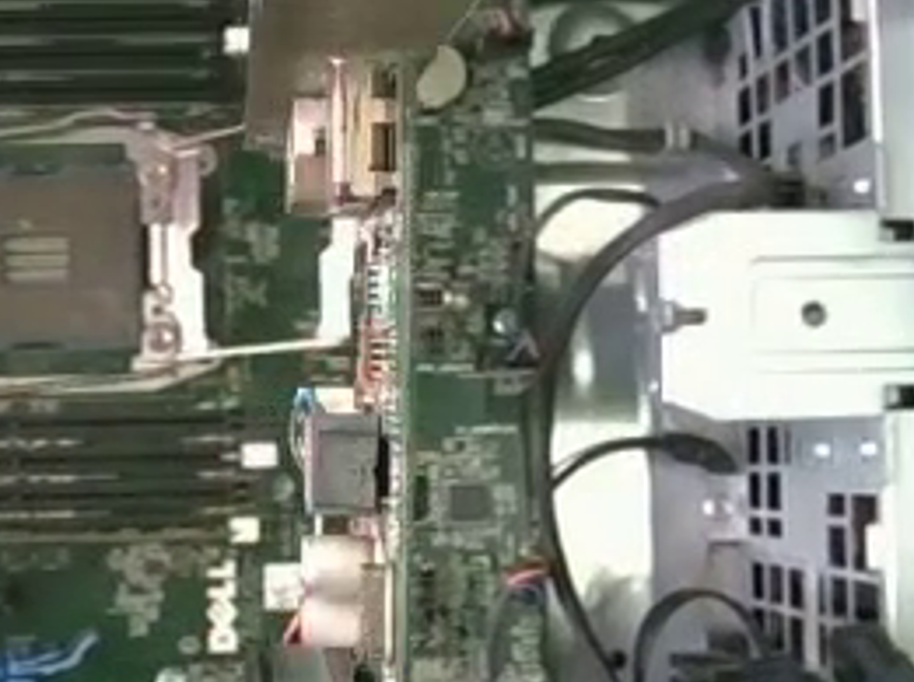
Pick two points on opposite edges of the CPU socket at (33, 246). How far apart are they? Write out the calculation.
Actual size ≈ 6.8 cm
Edges: (30, 139), (37, 377)
Size in the image = sqrt((37 - 30)^2 + (377 - 139)^2) = 238 px
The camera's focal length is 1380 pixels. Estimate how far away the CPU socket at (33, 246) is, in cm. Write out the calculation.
Depth = focal length * actual size / size in the image = 1380 * 6.8 / 238 = 39.4 cm
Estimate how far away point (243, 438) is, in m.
0.390
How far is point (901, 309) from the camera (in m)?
0.321
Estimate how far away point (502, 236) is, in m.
0.399
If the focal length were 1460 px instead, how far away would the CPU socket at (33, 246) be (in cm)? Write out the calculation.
Depth = focal length * actual size / size in the image = 1460 * 6.8 / 238 = 41.7 cm
